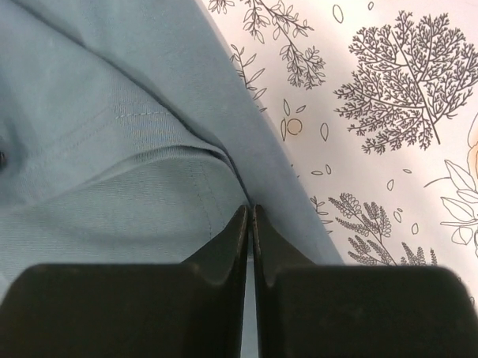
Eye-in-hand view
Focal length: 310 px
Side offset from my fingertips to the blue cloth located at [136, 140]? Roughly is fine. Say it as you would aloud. Left two inches.
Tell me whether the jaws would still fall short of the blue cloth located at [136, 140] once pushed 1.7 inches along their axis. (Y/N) N.
